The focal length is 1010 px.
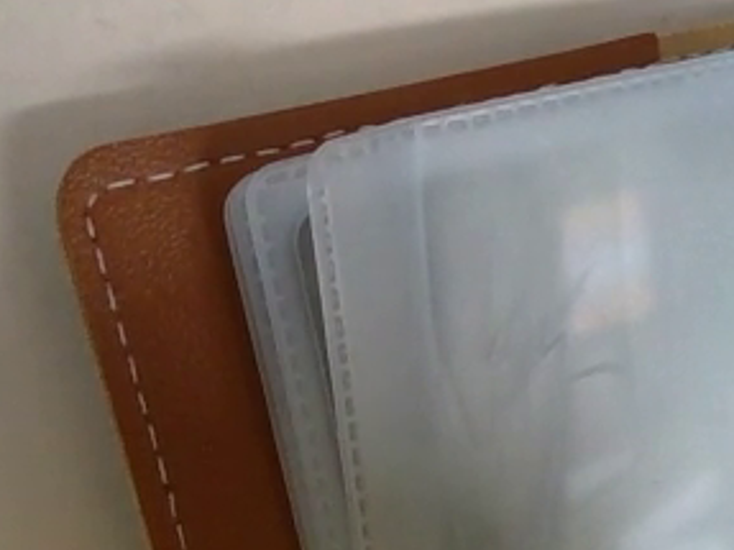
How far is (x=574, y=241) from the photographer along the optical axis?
3.44 inches

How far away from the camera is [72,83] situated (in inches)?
3.37

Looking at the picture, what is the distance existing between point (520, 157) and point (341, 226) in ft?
0.055

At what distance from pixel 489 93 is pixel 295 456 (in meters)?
0.038

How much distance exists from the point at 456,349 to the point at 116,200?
3.0cm

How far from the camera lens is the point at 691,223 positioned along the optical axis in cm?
9.2

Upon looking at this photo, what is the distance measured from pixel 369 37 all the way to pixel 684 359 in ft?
0.136

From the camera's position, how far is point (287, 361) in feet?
0.266

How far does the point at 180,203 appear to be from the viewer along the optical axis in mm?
81

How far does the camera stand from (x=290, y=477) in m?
0.084

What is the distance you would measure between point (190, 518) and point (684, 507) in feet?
0.153

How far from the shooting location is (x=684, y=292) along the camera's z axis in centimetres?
9.3

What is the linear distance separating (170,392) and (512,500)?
31 mm

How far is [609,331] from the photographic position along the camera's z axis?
0.090 m

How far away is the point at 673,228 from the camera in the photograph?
0.091 m

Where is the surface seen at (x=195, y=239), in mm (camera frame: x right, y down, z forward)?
(-14, -3, 82)

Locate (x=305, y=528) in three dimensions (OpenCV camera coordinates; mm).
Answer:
(-5, 22, 85)

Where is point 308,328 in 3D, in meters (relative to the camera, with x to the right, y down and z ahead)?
(-0.005, 0.004, 0.081)
